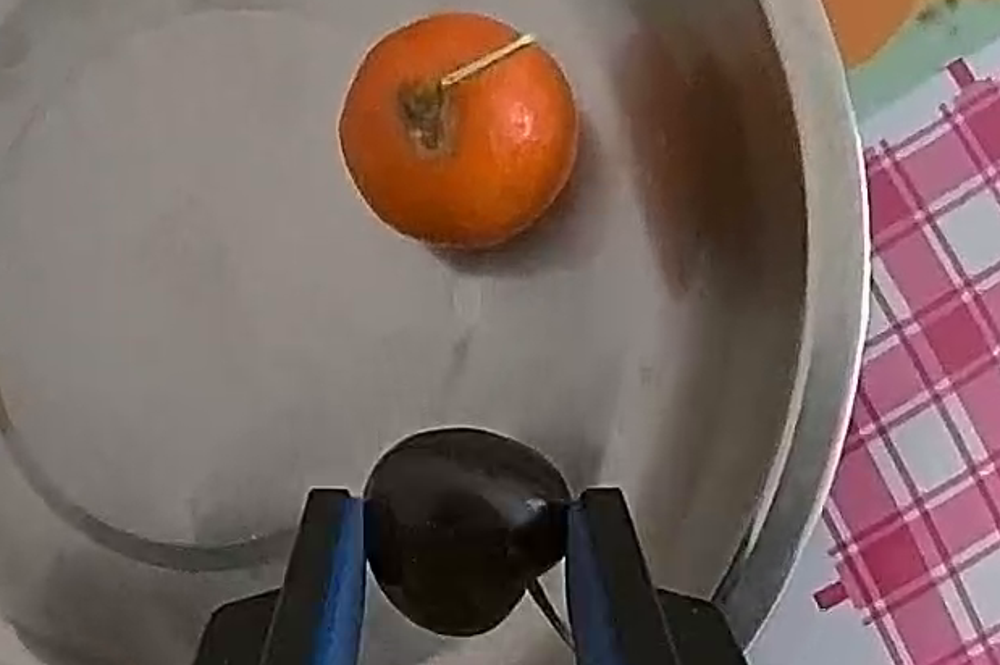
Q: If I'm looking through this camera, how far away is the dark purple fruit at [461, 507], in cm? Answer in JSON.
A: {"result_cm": 12}
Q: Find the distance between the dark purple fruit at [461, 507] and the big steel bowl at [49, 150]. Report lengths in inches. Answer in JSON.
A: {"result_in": 5}
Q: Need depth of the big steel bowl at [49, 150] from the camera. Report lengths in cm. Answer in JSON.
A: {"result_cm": 20}
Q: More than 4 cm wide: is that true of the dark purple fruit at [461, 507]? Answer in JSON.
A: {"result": false}
